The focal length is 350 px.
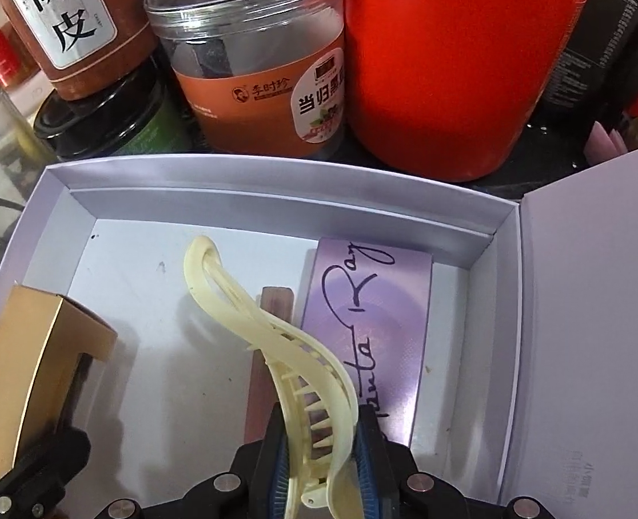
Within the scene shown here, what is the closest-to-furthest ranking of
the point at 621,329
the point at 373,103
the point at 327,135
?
the point at 621,329
the point at 373,103
the point at 327,135

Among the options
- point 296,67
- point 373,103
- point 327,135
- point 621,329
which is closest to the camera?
point 621,329

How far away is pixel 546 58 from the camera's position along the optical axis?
0.103 metres

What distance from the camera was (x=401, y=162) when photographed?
0.581 ft

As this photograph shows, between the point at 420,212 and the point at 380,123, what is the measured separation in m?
0.058

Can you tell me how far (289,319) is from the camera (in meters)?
0.147

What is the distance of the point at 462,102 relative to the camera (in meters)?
0.130

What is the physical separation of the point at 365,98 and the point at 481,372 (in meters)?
0.130

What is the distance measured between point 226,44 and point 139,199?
88 mm

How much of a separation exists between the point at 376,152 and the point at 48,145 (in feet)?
0.576

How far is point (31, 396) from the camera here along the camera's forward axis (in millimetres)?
80

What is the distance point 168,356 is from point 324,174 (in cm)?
10.7

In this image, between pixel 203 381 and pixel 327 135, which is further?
pixel 327 135

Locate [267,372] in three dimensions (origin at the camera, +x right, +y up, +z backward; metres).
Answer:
(-0.021, -0.046, -0.138)

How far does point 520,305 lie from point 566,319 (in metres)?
0.018

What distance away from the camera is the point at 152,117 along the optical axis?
15.5cm

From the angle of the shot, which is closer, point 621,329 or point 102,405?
point 621,329

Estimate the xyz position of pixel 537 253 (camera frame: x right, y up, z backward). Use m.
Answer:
(0.069, 0.005, -0.097)

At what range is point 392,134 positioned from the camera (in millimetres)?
163

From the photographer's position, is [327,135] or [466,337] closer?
[466,337]

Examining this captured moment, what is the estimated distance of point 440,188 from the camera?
4.60 inches

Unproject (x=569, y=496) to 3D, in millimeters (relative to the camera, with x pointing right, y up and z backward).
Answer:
(61, -53, -54)

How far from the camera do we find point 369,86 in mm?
147
